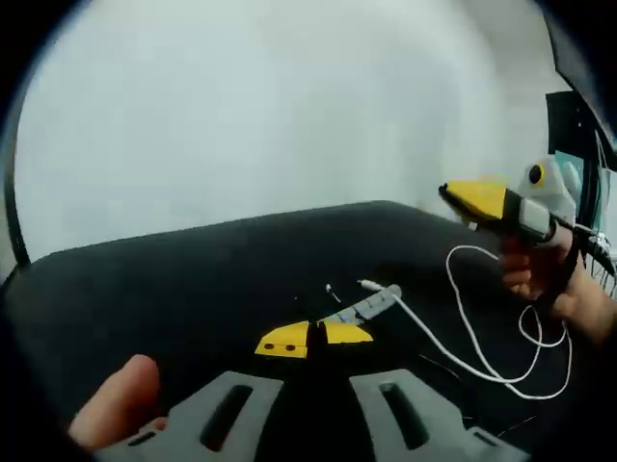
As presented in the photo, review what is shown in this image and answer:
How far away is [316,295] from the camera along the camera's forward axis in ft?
0.663

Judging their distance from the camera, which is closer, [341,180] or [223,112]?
[223,112]

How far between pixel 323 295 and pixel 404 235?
8.78 inches

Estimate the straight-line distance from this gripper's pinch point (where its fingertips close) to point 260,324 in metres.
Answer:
0.067

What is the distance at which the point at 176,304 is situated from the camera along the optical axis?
6.66 inches

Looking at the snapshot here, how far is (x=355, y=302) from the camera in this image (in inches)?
7.56

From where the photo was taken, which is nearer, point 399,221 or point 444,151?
point 399,221

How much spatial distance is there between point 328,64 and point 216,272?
1.630 ft

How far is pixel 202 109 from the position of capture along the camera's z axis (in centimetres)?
30.2

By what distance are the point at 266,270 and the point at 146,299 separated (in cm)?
15.8

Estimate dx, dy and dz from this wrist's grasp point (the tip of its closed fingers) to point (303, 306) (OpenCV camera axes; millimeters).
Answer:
(-8, 24, 62)

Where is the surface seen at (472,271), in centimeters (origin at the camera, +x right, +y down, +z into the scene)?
(23.3, 6.2, 22.7)

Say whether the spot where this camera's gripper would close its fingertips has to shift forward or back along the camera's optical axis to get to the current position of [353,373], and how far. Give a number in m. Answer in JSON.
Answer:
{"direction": "back", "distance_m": 0.066}

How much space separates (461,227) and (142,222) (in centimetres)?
71.6

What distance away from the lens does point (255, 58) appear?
30.1 centimetres

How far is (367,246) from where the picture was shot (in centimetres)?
30.8

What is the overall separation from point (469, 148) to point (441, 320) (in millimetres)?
1081

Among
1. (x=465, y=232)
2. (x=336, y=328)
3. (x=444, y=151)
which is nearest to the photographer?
(x=336, y=328)

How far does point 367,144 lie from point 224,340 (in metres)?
0.534

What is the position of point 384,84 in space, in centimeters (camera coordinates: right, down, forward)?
(20.2, -41.9, 45.3)

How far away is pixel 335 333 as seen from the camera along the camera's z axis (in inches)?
3.46

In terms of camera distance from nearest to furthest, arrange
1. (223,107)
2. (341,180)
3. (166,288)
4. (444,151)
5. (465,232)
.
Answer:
(166,288) < (223,107) < (465,232) < (341,180) < (444,151)

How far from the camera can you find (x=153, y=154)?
0.935 ft

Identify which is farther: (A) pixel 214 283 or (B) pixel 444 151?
(B) pixel 444 151

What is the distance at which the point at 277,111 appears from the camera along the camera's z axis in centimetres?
37.4

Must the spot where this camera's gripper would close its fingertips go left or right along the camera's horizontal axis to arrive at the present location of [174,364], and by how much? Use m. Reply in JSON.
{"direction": "left", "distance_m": 0.106}

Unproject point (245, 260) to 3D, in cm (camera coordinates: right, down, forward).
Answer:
(-9.2, 4.1, 26.2)
